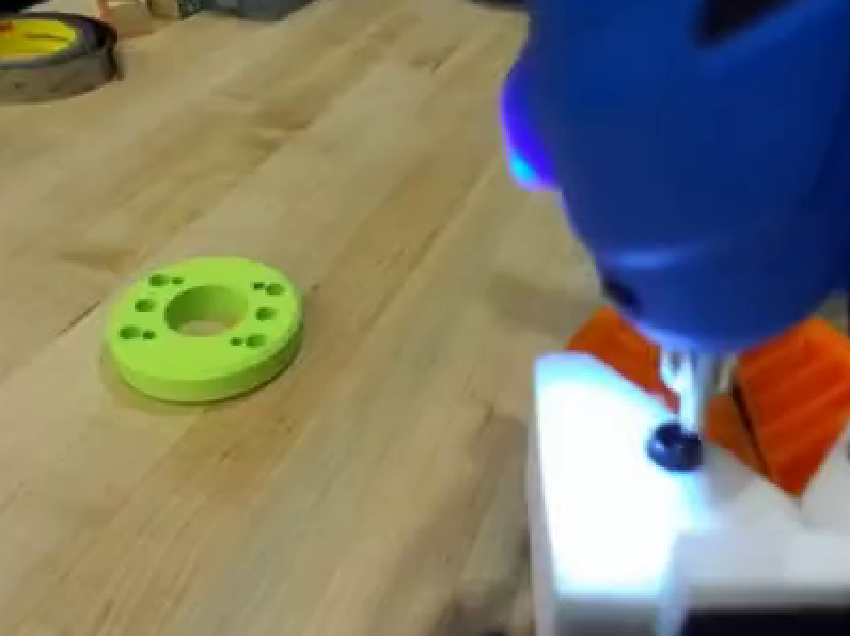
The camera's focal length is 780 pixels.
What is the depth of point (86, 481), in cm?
31.6
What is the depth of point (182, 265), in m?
0.398
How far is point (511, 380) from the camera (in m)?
0.383
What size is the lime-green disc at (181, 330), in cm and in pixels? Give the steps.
True size ≈ 8.6 cm
Endpoints: (107, 330), (300, 330)
Size in the image = 300 - 107 = 193 px
